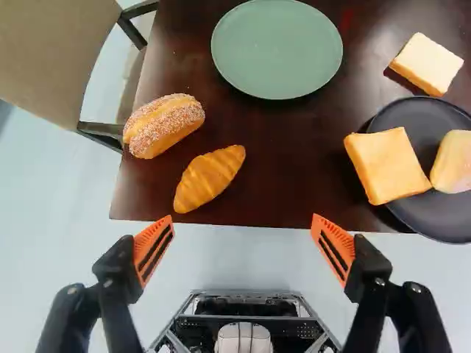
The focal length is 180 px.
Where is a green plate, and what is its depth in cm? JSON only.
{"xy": [276, 48], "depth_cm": 34.4}
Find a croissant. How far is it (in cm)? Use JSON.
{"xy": [210, 179], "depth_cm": 25.2}
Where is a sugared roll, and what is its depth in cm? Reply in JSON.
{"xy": [164, 126], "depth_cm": 26.2}
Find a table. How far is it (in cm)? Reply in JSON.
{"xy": [276, 162], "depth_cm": 30.1}
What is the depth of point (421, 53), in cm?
32.6
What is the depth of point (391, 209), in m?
0.26
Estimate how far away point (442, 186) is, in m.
0.25
